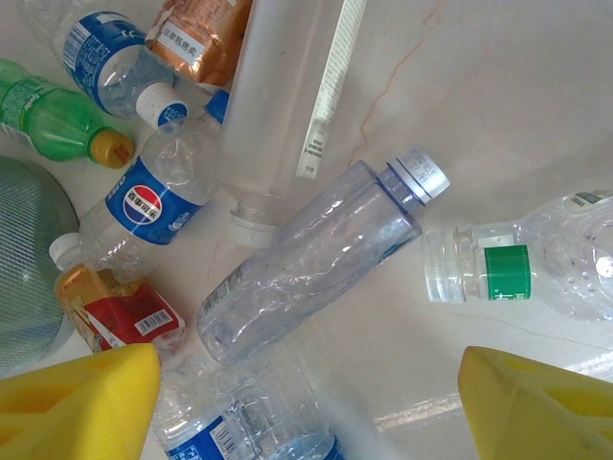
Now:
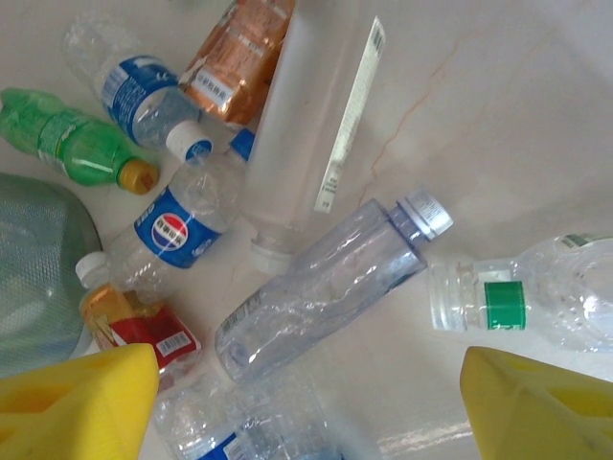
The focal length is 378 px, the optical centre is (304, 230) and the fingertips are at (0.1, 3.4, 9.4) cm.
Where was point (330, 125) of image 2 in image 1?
[311, 78]
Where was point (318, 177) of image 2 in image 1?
[299, 139]
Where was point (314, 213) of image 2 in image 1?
[297, 178]
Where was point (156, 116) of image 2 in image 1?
[124, 79]
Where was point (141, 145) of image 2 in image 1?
[111, 113]
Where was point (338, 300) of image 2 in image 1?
[324, 273]
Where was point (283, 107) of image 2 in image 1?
[258, 60]
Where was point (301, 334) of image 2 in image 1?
[285, 311]
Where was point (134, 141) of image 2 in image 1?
[102, 108]
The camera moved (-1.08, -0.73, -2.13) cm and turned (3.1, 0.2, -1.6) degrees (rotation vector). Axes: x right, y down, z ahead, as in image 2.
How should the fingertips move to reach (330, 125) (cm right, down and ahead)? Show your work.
Same point in image 1: (311, 78)
Lens distortion: small
Without the rotation = (311, 78) rotated by (-3.1, -0.2, 1.6) degrees = (313, 102)
Disparity in y = 102 - 125 = -23 px
Pixels from centre = 102 - 230 = -128 px
Depth = (focal length · move down - pixels from centre · move ahead) / disparity = (378 · (-0.73) - (-128) · (-2.13)) / (-23) = (-275.94 - 272.64) / (-23) = -548.58 / (-23) = 23.9 cm
Right of the camera = (x - centre x) · depth / focal length = (330 - 304) · 23.9 / 378 = 1.6 cm
Down from the camera = (y - centre y) · depth / focal length = (125 - 230) · 23.9 / 378 = -6.6 cm
From the fingertips = (right, down, depth) - fingertips = (1.6, -6.6, 23.9) - (0.1, 3.4, 9.4) = (1.5, -10.0, 14.5) cm
Between the fingers? no
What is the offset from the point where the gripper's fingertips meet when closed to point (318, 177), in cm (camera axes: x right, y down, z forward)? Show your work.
Same point in image 1: (299, 139)
Lens distortion: small
Without the rotation = (299, 139) rotated by (-3.1, -0.2, 1.6) degrees = (300, 160)
Disparity in x = 300 - 318 = -18 px
Pixels from centre = 300 - 304 = -4 px
Depth = (focal length · move right - pixels from centre · move ahead) / disparity = (378 · (-1.08) - (-4) · (-2.13)) / (-18) = (-408.24 - 8.52) / (-18) = -416.76 / (-18) = 23.2 cm
Right of the camera = (x - centre x) · depth / focal length = (318 - 304) · 23.2 / 378 = 0.9 cm
Down from the camera = (y - centre y) · depth / focal length = (177 - 230) · 23.2 / 378 = -3.3 cm
From the fingertips = (right, down, depth) - fingertips = (0.9, -3.3, 23.2) - (0.1, 3.4, 9.4) = (0.8, -6.7, 13.8) cm
Between the fingers? no
